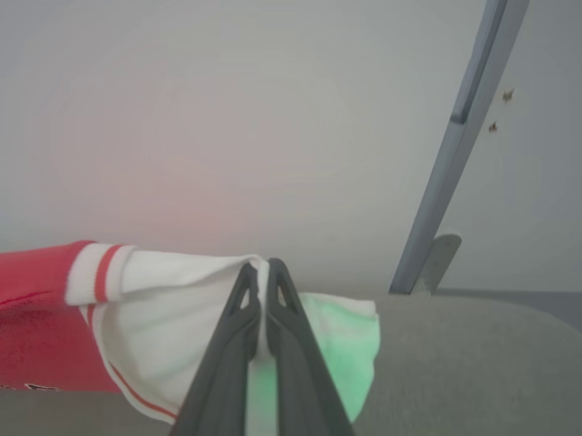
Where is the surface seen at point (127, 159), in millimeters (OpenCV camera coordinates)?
(-189, -68, 327)

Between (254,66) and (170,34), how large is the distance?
0.078 meters

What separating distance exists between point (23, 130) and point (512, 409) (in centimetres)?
53.0

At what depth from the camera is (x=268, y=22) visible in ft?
0.824

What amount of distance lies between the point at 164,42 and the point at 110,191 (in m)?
0.198

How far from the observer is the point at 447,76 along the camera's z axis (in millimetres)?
296

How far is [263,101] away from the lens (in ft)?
0.975

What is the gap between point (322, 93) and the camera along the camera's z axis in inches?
11.65

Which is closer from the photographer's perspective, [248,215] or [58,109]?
[58,109]

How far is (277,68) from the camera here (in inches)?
10.94

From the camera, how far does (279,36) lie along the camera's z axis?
0.259 m

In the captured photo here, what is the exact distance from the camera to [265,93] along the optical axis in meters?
0.292

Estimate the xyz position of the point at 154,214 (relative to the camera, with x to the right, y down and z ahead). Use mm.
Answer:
(-181, -5, 382)

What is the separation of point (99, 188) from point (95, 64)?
0.501ft

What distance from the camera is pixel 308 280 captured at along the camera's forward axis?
18.98 inches

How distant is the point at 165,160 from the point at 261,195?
122 mm

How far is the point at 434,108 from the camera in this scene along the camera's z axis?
1.035ft

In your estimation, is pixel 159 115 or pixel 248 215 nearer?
pixel 159 115

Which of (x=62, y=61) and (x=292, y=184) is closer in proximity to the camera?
(x=62, y=61)

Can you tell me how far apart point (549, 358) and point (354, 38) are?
33.2 cm

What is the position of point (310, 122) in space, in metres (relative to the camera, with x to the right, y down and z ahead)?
(0.020, -0.099, 0.316)
